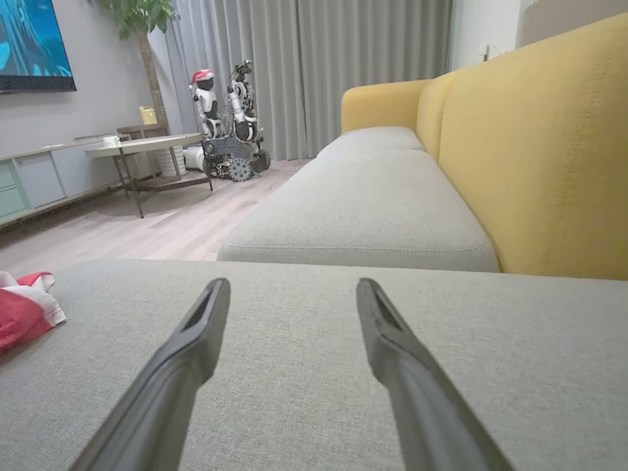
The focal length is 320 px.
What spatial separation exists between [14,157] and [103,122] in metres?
1.178

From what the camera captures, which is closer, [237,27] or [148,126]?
[148,126]

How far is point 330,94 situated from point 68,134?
8.130ft

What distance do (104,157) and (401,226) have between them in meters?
2.574

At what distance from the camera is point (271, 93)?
366.3cm

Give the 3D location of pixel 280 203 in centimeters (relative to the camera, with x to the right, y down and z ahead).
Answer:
(-8.4, -8.2, 83.3)

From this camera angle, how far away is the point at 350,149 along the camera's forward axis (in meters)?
1.674

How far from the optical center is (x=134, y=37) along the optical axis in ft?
10.456

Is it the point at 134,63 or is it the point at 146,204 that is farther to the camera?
the point at 134,63

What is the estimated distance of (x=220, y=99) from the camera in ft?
12.264

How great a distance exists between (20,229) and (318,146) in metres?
2.857

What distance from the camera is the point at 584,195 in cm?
47.0

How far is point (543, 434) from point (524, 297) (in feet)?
0.598

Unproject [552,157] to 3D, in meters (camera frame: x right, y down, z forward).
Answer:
(0.344, -0.112, 0.492)

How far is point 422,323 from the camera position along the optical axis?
31.7 centimetres

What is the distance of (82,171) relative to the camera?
2.221 metres

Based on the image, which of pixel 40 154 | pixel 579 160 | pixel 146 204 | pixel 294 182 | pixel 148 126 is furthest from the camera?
pixel 148 126

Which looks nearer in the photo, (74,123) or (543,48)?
(543,48)

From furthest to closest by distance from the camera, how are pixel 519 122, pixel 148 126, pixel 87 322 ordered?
pixel 148 126 → pixel 519 122 → pixel 87 322

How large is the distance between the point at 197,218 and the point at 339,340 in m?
1.888

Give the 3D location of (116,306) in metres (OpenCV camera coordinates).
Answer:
(-0.250, 0.090, 0.387)

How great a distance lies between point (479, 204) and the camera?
2.593 feet

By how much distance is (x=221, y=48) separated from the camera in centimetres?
360.5
